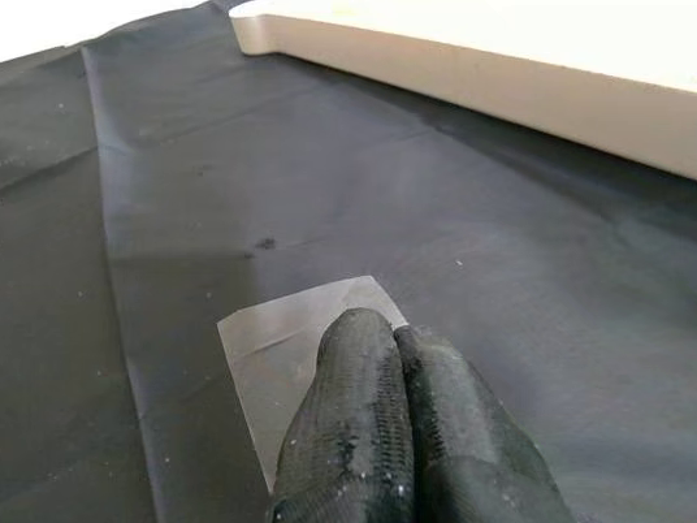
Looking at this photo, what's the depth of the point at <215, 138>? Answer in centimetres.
~33.2 cm
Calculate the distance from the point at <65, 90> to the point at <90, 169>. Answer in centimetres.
~17.9 cm
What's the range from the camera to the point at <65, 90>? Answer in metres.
~0.454 m
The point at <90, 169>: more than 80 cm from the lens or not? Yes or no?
No
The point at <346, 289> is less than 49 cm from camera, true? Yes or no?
Yes
